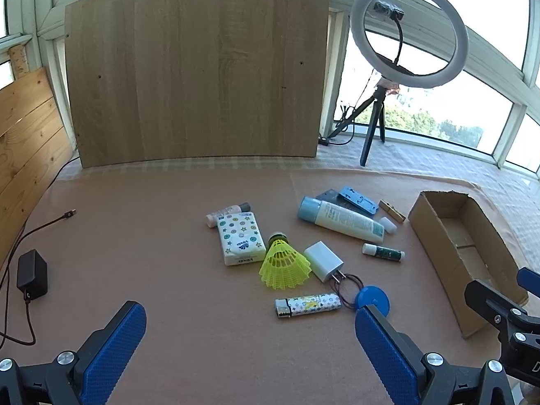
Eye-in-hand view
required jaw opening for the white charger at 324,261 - 3.8cm.
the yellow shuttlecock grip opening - 5.5cm.
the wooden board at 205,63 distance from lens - 40.2cm.
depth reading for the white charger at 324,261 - 31.9cm.
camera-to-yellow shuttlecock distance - 30.0cm.
